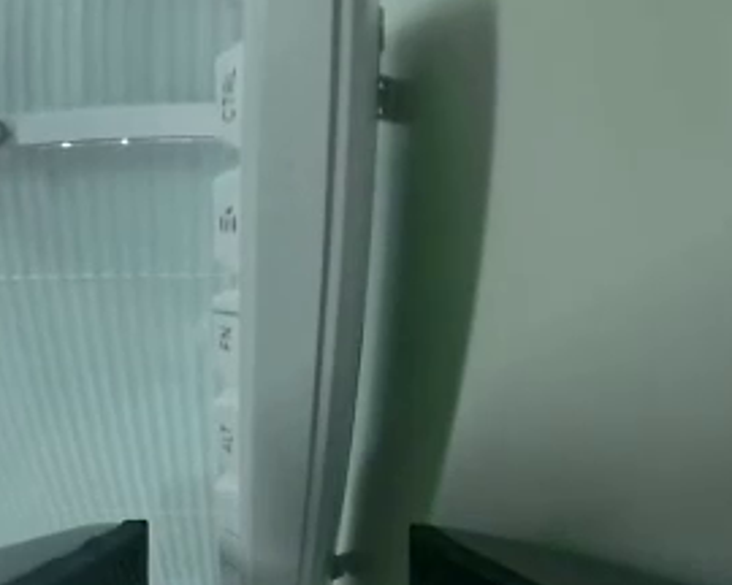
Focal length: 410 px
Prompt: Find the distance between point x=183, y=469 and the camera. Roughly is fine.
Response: 0.48 m

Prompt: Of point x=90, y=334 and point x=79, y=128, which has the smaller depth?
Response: point x=79, y=128

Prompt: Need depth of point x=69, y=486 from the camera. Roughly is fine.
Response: 0.44 m

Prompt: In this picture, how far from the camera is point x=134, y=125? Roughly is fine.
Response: 0.34 m

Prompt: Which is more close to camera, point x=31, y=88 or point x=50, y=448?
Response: point x=31, y=88

